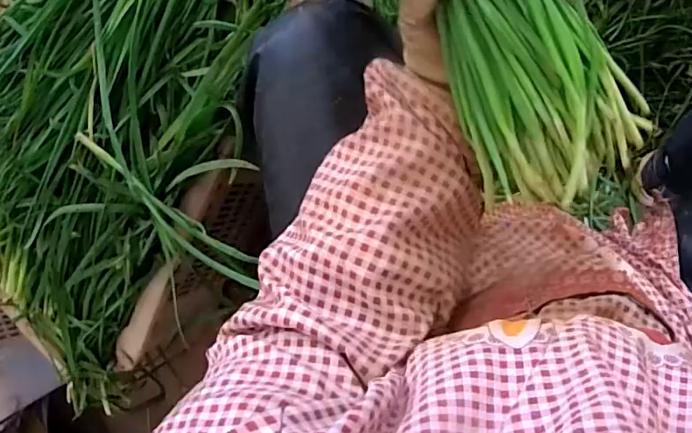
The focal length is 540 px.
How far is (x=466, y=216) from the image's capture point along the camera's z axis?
1.186 feet

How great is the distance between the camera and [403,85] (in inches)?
12.95

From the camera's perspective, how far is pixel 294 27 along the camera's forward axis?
410 millimetres

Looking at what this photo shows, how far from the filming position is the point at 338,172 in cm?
35.4

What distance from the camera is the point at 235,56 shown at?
18.43 inches

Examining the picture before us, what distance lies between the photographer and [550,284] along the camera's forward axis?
354mm

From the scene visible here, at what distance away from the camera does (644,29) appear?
689mm

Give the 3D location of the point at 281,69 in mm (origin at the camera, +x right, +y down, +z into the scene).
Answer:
(-52, -111, 406)

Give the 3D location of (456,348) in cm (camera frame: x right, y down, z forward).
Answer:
(5.5, 7.1, 27.8)

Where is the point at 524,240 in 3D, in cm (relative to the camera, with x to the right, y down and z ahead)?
(14.1, 2.2, 41.6)

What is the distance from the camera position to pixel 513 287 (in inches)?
14.10

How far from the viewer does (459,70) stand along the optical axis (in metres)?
0.29
